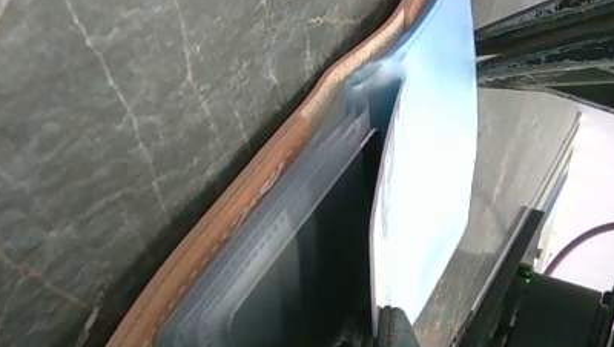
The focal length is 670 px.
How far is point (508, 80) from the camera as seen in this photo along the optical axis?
19.9 centimetres

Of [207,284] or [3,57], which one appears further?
[207,284]

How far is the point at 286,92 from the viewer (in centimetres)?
12.3

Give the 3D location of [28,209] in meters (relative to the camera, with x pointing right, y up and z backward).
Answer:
(-0.031, -0.004, -0.078)

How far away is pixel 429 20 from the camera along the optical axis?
6.43 inches

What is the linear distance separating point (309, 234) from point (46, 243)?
61 millimetres

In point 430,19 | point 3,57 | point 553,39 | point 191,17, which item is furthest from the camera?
point 553,39

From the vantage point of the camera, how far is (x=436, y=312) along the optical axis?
0.288 metres

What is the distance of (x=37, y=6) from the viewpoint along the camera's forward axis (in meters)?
0.074

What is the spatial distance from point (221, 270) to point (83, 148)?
0.034m

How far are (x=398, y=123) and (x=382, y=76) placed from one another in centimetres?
1.6

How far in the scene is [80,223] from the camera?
8.6cm

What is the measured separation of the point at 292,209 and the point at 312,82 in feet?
0.084

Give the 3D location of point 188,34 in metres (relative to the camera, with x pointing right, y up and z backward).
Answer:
(-0.016, 0.019, -0.095)

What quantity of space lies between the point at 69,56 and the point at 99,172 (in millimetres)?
15

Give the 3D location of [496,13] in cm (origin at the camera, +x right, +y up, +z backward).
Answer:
(7.0, 5.9, -24.5)

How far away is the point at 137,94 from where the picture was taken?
90mm

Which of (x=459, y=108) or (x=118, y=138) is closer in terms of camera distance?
(x=118, y=138)

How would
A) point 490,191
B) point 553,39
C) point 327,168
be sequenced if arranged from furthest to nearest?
1. point 490,191
2. point 553,39
3. point 327,168

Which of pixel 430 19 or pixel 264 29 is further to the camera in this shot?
pixel 430 19

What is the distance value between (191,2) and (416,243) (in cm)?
11.7

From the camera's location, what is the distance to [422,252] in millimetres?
198

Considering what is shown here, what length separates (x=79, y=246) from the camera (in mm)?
86
